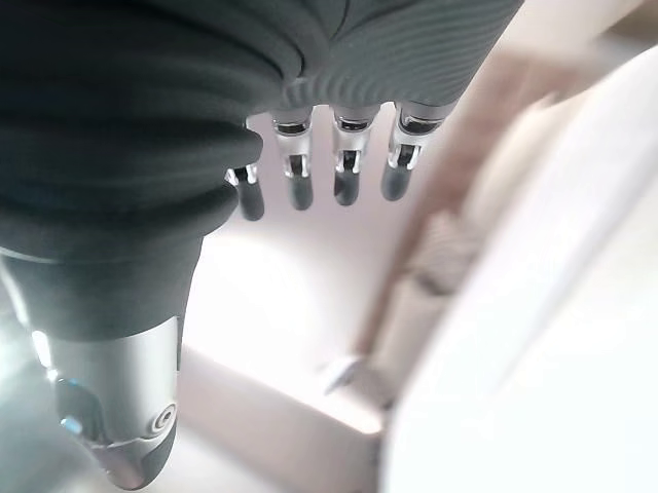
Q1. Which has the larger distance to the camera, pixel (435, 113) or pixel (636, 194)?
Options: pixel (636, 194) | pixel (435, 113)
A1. pixel (636, 194)

